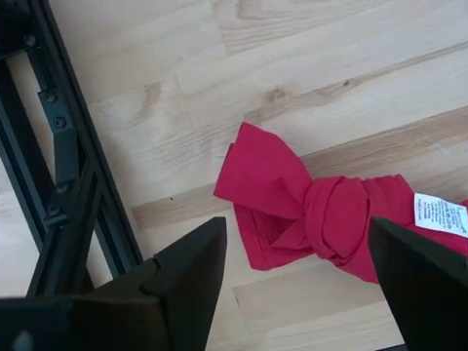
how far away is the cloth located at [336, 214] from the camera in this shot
0.218 m

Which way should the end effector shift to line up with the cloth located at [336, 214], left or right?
Right

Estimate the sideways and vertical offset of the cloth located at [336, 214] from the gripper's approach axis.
Right: 0.034 m, then down: 0.043 m

